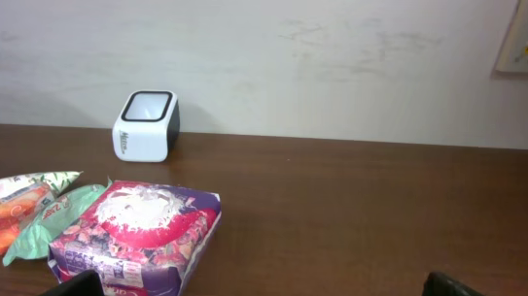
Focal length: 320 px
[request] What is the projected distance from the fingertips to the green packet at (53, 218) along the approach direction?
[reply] About 21 cm.
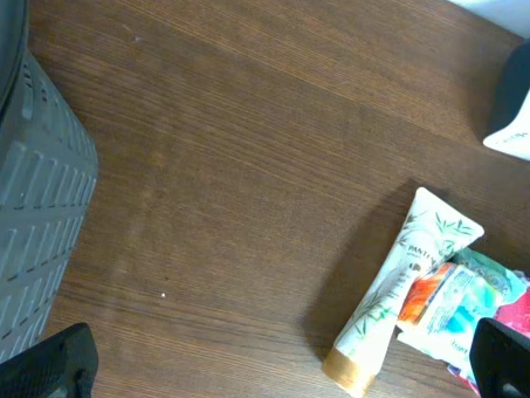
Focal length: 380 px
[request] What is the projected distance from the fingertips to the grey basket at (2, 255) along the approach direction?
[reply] About 7 cm.
